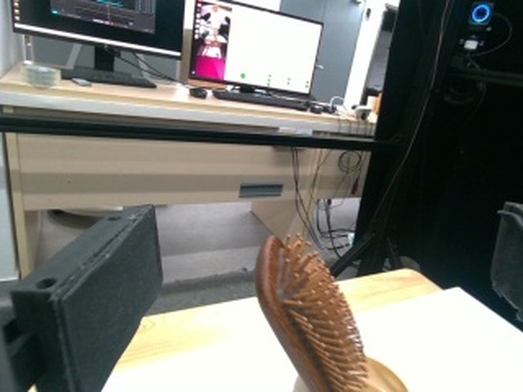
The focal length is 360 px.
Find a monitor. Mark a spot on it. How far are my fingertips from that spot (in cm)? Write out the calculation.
Where the fingertips would meet: at (318, 219), depth ~ 11.4 cm
Monitor: at (255, 44), depth ~ 165.7 cm
Forward = object depth - fingertip depth = 165.7 - 11.4 = 154.3 cm
Right of the fingertips ~ -16.3 cm
Down from the fingertips ~ -71.6 cm
Straight-line distance = sqrt(forward**2 + right**2 + down**2) = sqrt(154.3**2 + (-16.3)**2 + (-71.6)**2) = 170.9 cm
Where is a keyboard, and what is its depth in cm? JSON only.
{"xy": [93, 75], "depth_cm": 138.3}
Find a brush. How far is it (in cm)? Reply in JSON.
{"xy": [303, 302], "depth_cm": 20.6}
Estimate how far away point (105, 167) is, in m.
1.271
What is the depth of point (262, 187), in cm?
161.2
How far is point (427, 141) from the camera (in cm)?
143.2
